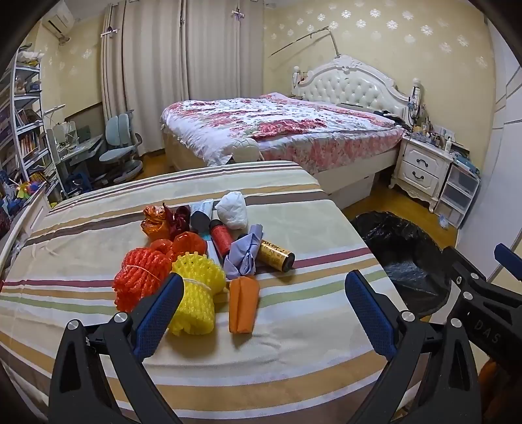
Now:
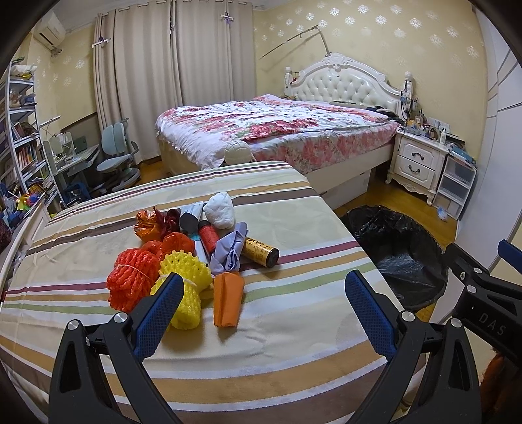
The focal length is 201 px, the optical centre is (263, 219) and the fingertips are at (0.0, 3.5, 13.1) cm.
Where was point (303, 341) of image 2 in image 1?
[317, 347]
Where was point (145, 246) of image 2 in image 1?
[154, 245]
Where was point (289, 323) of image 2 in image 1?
[304, 329]
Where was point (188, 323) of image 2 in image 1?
[200, 327]
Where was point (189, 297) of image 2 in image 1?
[204, 302]
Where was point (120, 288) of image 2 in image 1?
[130, 291]
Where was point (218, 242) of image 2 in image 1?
[233, 244]
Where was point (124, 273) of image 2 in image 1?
[133, 275]
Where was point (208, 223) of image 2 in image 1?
[220, 223]
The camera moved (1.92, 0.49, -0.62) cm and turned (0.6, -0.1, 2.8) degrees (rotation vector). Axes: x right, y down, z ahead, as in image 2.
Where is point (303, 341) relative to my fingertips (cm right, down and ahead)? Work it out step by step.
Same point in image 1: (317, 347)
Lens distortion: too large to triangulate
Estimated depth: about 15.1 cm
Right of the camera: about 3.5 cm
Down from the camera: about 10.8 cm
Offset = (right, down, depth) - fingertips = (3.5, 10.8, 15.1) - (0.0, 3.5, 13.1) = (3.5, 7.3, 2.0) cm
Is that point where the fingertips would close? no
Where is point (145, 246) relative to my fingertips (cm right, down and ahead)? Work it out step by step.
Same point in image 1: (154, 245)
Lens distortion: too large to triangulate
Estimated depth: about 21.0 cm
Right of the camera: about -14.2 cm
Down from the camera: about 3.2 cm
Offset = (right, down, depth) - fingertips = (-14.2, 3.2, 21.0) - (0.0, 3.5, 13.1) = (-14.2, -0.3, 7.9) cm
Is that point where the fingertips would close? no
